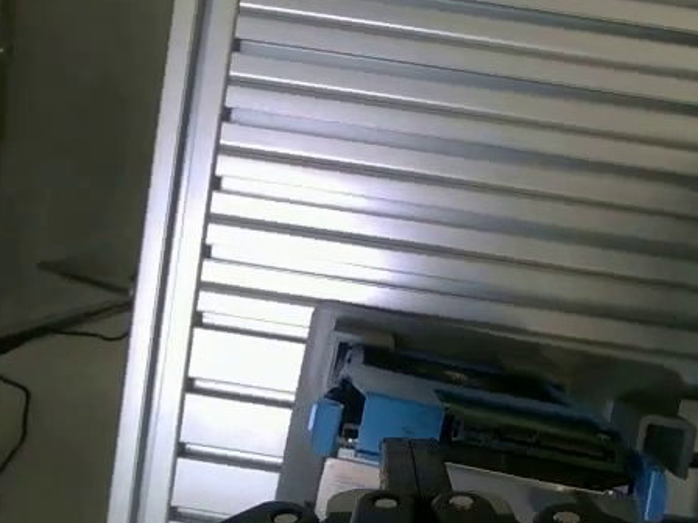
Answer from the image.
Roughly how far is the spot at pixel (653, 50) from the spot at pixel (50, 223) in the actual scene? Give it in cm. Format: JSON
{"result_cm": 113.4}
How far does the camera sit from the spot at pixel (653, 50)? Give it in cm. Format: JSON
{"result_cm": 34.0}
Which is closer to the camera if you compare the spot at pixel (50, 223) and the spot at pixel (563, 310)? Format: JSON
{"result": "spot at pixel (563, 310)"}
